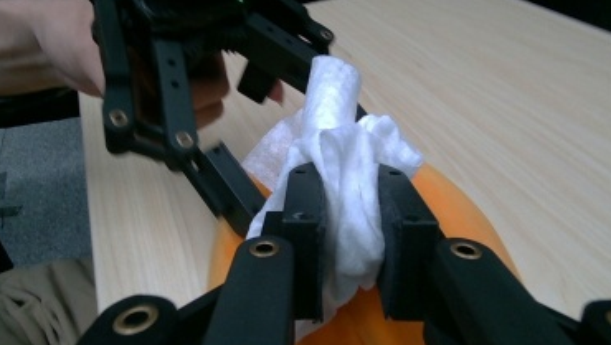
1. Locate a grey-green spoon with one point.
not in frame
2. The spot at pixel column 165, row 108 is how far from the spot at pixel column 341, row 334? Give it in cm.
9.7
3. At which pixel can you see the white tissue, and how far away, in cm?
column 342, row 182, 8.3 cm
